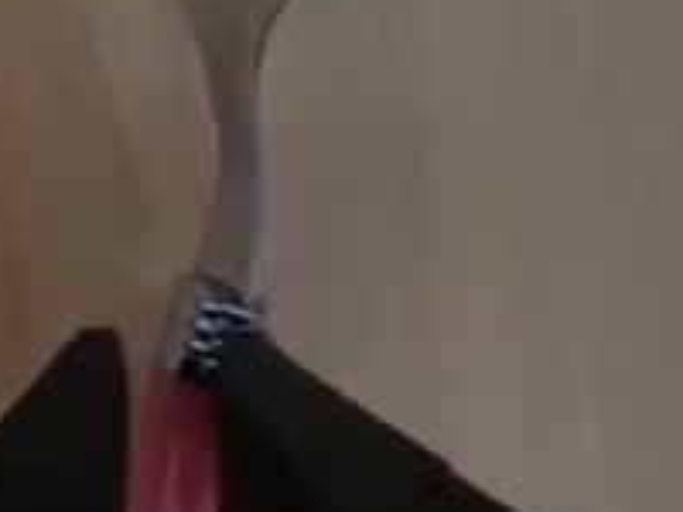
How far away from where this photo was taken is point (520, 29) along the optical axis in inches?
5.08

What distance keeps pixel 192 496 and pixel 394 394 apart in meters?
0.031

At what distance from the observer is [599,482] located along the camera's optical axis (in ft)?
0.495

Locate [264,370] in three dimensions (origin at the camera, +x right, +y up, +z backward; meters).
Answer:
(-0.007, -0.010, -0.098)

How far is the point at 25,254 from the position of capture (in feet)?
0.390

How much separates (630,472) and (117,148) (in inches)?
3.10

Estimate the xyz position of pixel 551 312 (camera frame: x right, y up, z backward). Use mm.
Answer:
(24, -7, -143)

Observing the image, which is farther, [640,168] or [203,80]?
[640,168]

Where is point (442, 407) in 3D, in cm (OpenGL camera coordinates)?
(1.1, -1.8, -14.1)

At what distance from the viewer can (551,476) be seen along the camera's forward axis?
148 mm

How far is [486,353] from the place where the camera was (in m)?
0.141

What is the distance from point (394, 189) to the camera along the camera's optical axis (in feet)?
0.422

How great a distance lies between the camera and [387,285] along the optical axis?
5.18 inches

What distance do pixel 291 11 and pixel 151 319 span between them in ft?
0.120

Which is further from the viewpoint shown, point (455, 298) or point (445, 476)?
point (455, 298)

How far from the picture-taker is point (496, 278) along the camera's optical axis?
0.138 m

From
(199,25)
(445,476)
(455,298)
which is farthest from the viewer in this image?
(455,298)

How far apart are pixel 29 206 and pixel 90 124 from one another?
12mm

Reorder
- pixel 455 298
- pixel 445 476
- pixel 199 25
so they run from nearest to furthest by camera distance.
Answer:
pixel 445 476, pixel 199 25, pixel 455 298

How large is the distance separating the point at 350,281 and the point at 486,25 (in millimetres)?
32

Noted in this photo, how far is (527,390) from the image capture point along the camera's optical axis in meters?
0.144

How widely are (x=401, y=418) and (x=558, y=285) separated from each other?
0.081ft

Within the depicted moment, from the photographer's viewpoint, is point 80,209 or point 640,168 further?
point 640,168
